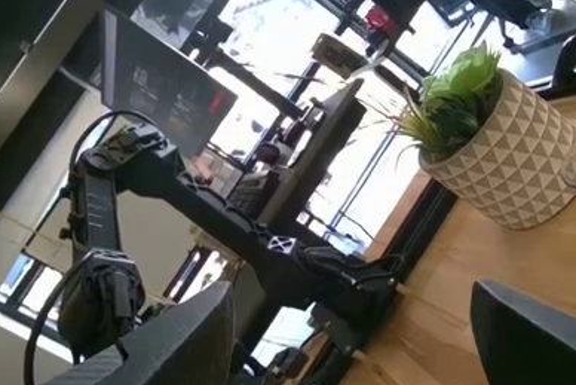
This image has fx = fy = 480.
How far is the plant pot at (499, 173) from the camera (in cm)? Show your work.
Real size ≈ 12.3 cm
Edges: (471, 203), (558, 112)
Size in pixels = √((558 − 471)² + (203 − 112)²) = 126 px
Depth = focal length × real size ÷ size in pixels = 480 × 12.3 ÷ 126 = 46.9 cm
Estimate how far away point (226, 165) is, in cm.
321.0
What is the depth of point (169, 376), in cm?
6.9
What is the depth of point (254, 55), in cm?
335.4
